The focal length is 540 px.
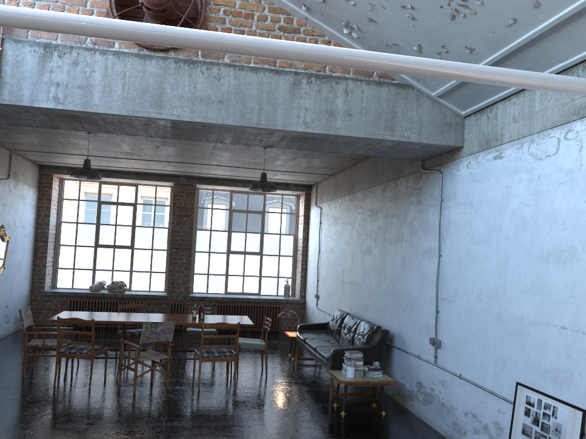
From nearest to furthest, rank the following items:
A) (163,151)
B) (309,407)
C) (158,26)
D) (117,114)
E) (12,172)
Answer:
(158,26), (117,114), (309,407), (163,151), (12,172)

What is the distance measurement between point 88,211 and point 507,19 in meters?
12.2

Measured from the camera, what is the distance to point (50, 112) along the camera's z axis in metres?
5.68

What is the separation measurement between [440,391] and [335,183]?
626 cm

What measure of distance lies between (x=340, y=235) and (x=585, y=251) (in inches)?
282

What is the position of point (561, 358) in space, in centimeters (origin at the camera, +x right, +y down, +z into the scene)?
(223, 116, 444)

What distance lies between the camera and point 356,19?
5568 millimetres

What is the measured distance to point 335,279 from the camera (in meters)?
11.5

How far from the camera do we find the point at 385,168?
8.89 meters

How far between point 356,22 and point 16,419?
19.2 ft

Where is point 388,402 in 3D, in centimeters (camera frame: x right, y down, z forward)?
(137, 263, 767)

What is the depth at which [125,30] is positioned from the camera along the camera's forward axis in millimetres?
2521

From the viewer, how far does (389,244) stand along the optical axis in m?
8.46

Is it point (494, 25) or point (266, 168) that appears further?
point (266, 168)

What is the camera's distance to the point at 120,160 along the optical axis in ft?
38.5

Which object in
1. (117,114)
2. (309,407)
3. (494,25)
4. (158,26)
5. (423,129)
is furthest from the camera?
(309,407)

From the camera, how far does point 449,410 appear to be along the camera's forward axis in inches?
246

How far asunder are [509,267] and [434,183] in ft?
6.67

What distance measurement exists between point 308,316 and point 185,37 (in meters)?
11.8

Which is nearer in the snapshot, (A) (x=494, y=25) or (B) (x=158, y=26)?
(B) (x=158, y=26)

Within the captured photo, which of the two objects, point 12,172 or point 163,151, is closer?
point 163,151

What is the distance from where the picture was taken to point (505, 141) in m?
5.46

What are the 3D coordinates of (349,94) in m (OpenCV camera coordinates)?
(0.64, -1.42, 6.07)
